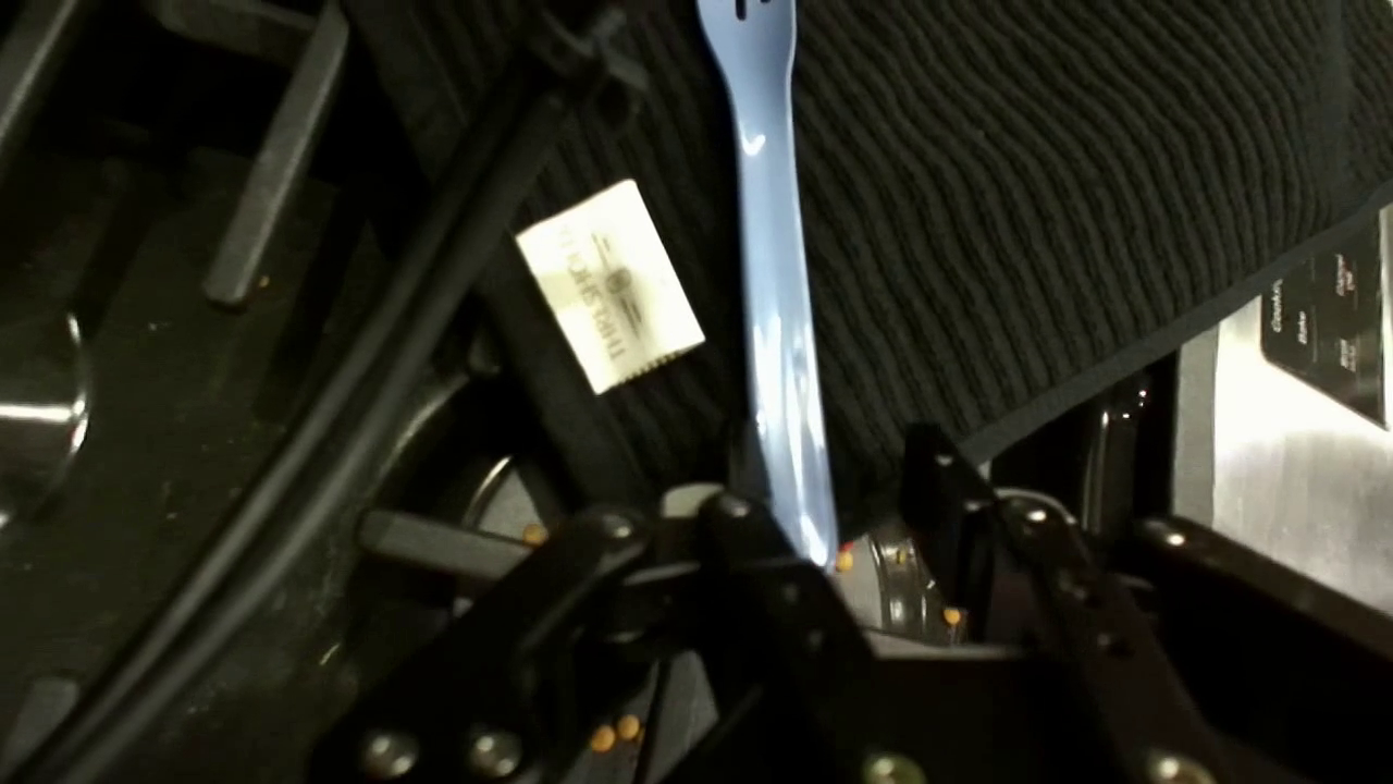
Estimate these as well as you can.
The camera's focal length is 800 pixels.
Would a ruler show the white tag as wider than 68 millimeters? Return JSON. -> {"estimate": false}
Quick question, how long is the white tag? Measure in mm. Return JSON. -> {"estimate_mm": 41}
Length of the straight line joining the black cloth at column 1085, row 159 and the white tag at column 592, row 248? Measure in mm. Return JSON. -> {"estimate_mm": 130}
